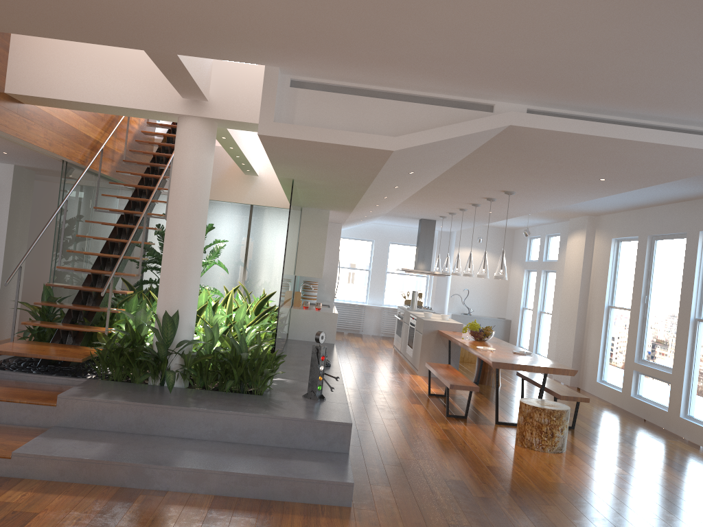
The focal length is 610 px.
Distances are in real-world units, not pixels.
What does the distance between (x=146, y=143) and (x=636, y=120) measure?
6129 millimetres

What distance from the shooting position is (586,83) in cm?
354

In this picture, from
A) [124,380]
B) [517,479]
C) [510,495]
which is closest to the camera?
[510,495]

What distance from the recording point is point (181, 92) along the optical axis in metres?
4.78

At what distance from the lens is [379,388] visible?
7702 millimetres

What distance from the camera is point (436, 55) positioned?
3.35m

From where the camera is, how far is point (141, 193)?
24.1 ft

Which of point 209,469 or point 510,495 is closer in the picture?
point 209,469

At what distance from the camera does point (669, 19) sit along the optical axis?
263 centimetres

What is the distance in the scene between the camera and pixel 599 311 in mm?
9120

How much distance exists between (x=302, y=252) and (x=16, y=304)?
4.11 meters

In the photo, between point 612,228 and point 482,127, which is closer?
point 482,127

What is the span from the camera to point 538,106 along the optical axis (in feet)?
13.4

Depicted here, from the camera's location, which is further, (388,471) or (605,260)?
(605,260)

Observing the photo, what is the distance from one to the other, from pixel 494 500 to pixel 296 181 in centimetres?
336

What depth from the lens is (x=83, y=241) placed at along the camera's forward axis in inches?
281

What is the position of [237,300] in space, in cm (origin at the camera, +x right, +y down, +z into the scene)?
(-150, 49, 801)

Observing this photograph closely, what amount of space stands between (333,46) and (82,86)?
2558 millimetres

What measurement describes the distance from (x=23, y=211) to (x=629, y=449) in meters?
8.07

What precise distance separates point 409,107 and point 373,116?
25 centimetres

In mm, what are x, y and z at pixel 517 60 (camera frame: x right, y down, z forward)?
(897, -1101, 3293)

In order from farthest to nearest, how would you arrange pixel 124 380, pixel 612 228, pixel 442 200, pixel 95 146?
pixel 612 228 > pixel 442 200 > pixel 95 146 > pixel 124 380

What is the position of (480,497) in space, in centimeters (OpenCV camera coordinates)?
(90, 163, 424)
